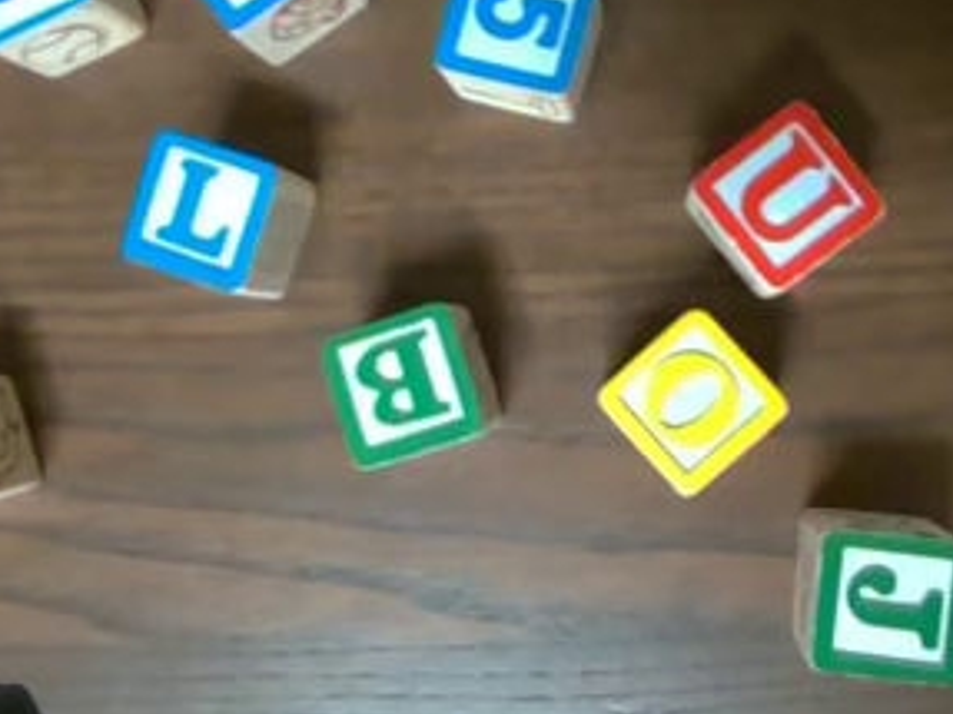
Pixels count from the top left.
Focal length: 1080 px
Operator: the red-lettered cube seen at (781, 200) how wide
No need to be exact. Don't use digits.
Robot: thirty-two millimetres
Operator: How far from the camera would you say the red-lettered cube seen at (781, 200) is? No need to be exact. Don't use digits.
Robot: two hundred twenty-six millimetres
